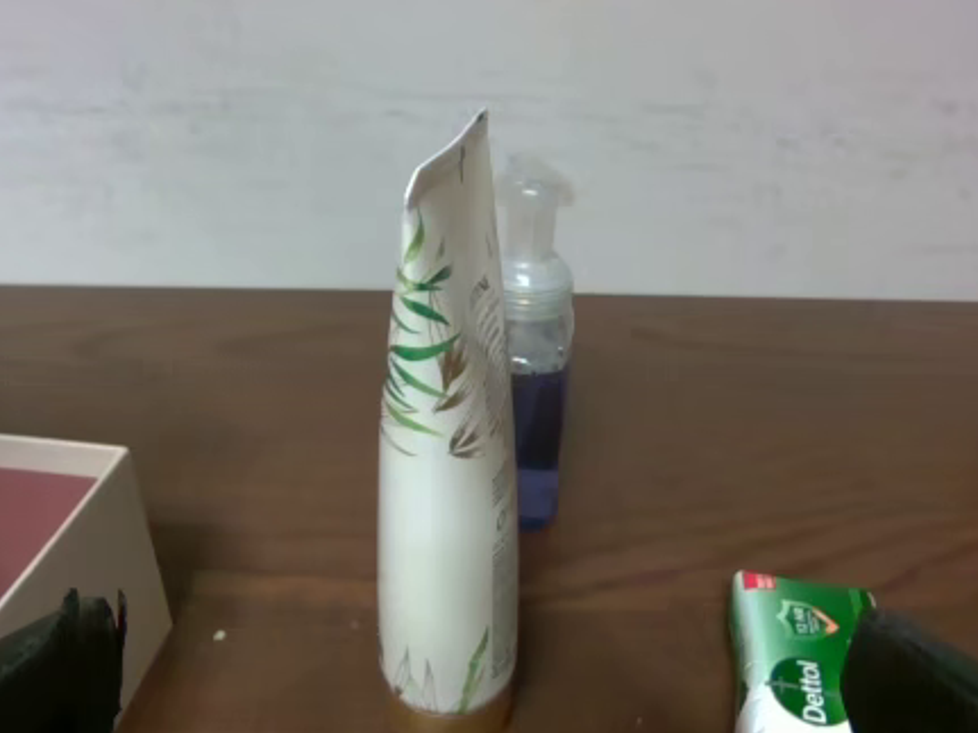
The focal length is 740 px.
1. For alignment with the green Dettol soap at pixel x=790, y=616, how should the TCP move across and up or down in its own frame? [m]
Right: 0.12 meters / down: 0.13 meters.
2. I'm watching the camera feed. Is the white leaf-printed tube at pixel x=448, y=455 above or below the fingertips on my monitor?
Above.
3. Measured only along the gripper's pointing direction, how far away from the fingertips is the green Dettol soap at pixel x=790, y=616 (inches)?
6 inches.
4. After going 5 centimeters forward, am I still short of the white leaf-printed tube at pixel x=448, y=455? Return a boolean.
True
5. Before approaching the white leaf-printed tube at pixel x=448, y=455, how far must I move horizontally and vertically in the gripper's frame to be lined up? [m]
Left: 0.01 meters / down: 0.03 meters.
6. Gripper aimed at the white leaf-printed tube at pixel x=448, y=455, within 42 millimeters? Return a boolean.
True
